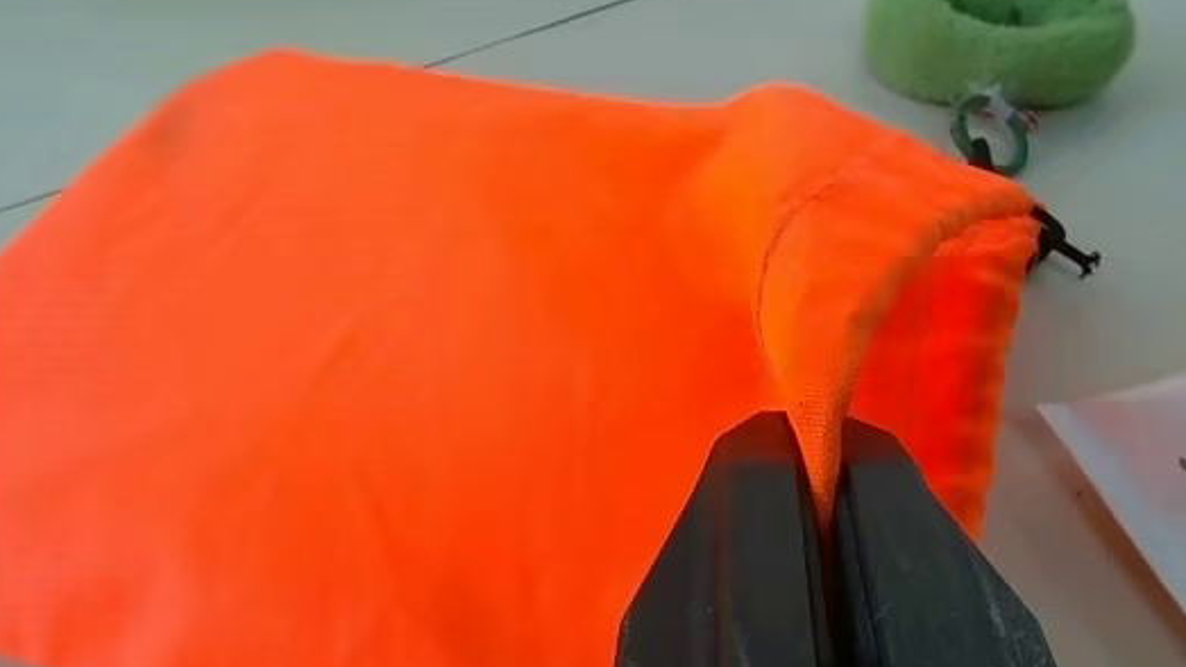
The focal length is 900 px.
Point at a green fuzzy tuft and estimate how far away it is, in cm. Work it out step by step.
Pixel: (949, 37)
Opposite edges: (867, 21), (1134, 21)
Size in the image = 1134 - 867 = 267 px
Actual size ~ 6.9 cm
Distance = focal length * actual size / size in the image = 900 * 6.9 / 267 = 23.3 cm
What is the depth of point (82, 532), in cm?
13.5
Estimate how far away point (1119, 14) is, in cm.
23.2
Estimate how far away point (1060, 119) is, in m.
0.235
